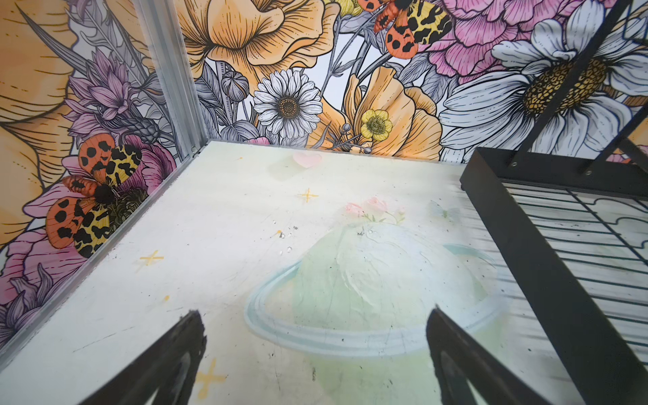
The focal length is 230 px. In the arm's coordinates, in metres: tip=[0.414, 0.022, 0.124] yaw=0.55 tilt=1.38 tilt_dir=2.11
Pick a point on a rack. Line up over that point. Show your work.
Rack: at (525, 252)
Going straight down, the gripper lands at: (306, 404)
Error right in the image ≈ 0.201 m
Error up in the image ≈ 0.092 m
Image right, in the arm's axes = (cos(yaw), sin(yaw)) = (cos(0.55), sin(0.55)) = (0.853, 0.523)
Image up, in the arm's axes = (-sin(yaw), cos(yaw)) = (-0.523, 0.853)
Move = error right · image right + error up · image up = 0.201 · (0.853, 0.523) + 0.092 · (-0.523, 0.853) = (0.123, 0.184) m
New position = tip + move = (0.414, 0.022) + (0.123, 0.184) = (0.537, 0.206) m
Length of the move = √(0.123² + 0.184²) = 0.221 m
Already lined up (within 0.02 m)? 0.221 ≥ 0.02, so no
